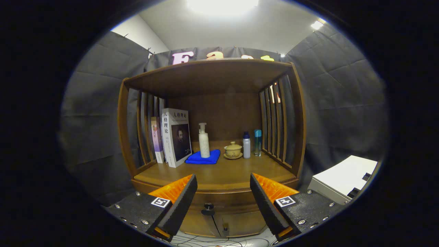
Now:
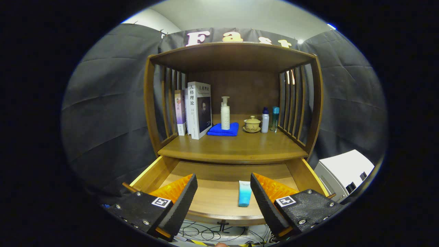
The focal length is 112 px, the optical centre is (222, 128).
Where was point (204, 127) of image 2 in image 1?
[182, 155]
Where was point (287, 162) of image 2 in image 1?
hidden
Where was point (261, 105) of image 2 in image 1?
[242, 129]
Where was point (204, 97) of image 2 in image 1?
[180, 124]
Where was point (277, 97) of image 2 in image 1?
[259, 119]
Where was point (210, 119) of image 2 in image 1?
[189, 147]
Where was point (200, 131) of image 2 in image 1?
[177, 160]
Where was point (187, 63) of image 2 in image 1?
[165, 87]
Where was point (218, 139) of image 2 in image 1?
[197, 167]
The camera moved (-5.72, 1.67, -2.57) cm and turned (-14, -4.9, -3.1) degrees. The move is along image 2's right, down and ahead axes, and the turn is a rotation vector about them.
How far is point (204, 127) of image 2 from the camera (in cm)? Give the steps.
Match in image 1: (182, 155)
Lens distortion: too large to triangulate
Depth ≈ 51.5 cm
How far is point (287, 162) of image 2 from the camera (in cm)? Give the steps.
Match in image 1: hidden, so can't triangulate
Depth ≈ 38.3 cm
